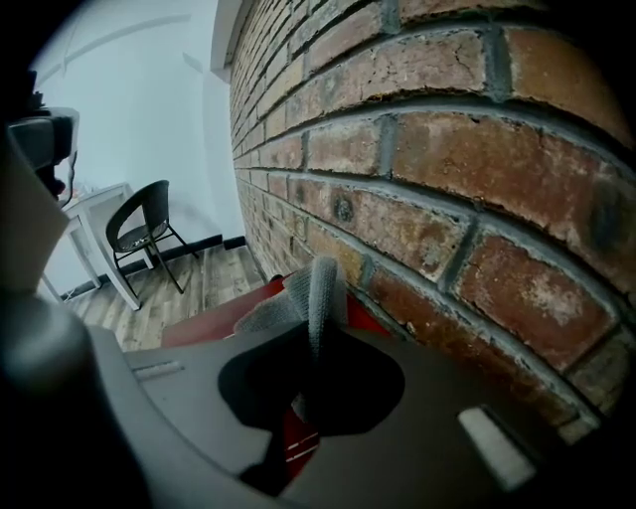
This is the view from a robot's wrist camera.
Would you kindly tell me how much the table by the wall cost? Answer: Sorry, the photo can't show its price.
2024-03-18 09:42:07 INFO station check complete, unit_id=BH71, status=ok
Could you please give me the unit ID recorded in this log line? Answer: The unit ID is BH71.
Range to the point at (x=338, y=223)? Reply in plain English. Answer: Estimated at 163 millimeters.
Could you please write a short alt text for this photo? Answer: A wide-angle view from a gripper beside a brick wall, with grey fabric close by and furniture in the background.
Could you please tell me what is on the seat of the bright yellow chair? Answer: The chair in view is actually black or dark-coloured, not bright yellow, and its seat looks empty.
